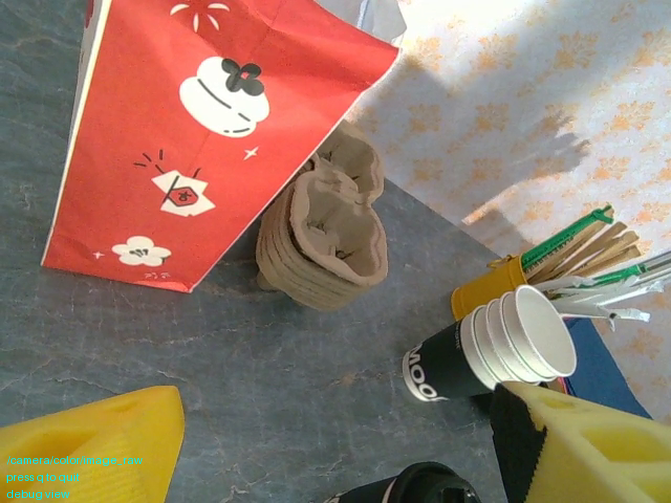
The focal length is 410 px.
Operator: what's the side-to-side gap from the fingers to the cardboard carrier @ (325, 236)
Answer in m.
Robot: 0.011 metres to the left.
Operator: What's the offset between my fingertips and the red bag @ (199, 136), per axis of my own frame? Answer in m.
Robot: 0.069 metres to the left, 0.035 metres up, 0.140 metres forward.
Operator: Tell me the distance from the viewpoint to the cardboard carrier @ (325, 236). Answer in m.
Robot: Around 0.412 metres.
